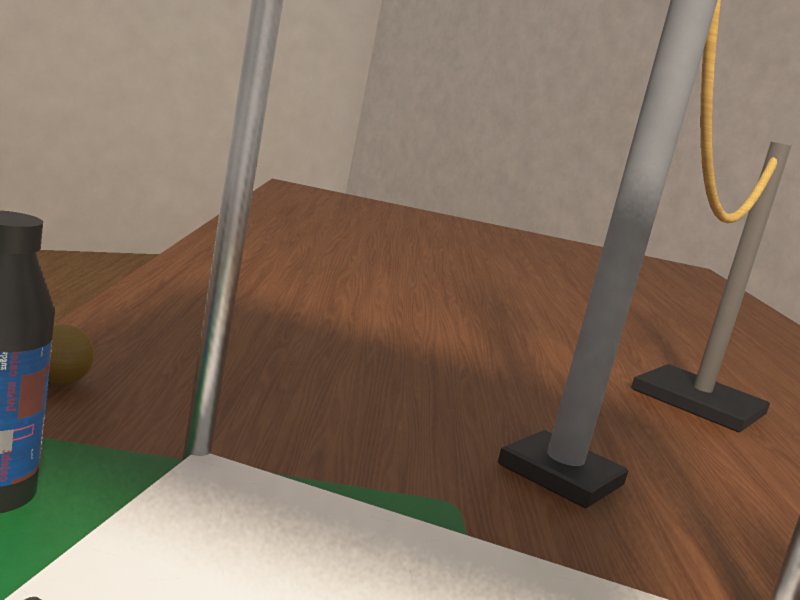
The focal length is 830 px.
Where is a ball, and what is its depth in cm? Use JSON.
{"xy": [69, 355], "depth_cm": 53.6}
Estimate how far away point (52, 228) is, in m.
3.441
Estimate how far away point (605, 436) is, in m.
0.671
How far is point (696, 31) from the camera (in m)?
0.491
